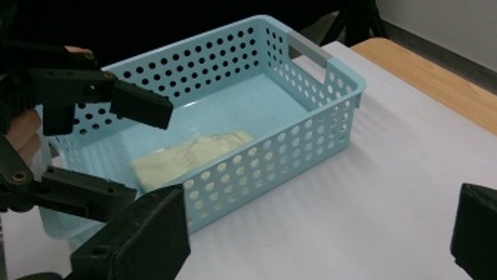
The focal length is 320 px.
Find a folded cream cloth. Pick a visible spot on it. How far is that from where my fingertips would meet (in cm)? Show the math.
Where the fingertips would meet: at (317, 196), depth ≈ 11.2 cm
Folded cream cloth: at (190, 157), depth ≈ 34.1 cm
Forward = object depth − fingertip depth = 34.1 − 11.2 = 22.9 cm
Right of the fingertips ≈ -11.7 cm
Down from the fingertips ≈ -2.7 cm
Distance = √(forward² + right² + down²) = √(22.9² + (-11.7)² + (-2.7)²) = 25.9 cm
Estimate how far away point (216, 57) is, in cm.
41.6
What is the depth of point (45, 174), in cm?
14.7
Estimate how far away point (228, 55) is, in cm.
42.4
